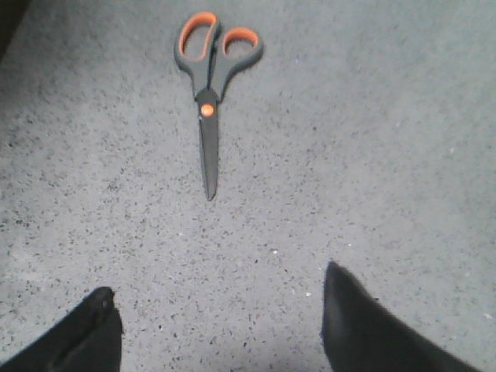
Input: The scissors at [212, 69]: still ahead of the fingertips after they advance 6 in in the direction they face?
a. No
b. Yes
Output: b. Yes
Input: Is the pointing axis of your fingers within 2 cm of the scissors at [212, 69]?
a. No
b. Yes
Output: a. No
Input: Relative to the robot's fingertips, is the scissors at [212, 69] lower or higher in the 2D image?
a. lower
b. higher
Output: b. higher
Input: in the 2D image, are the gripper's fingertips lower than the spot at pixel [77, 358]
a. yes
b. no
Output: b. no
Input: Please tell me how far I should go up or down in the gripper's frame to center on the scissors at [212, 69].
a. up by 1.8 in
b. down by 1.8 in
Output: a. up by 1.8 in
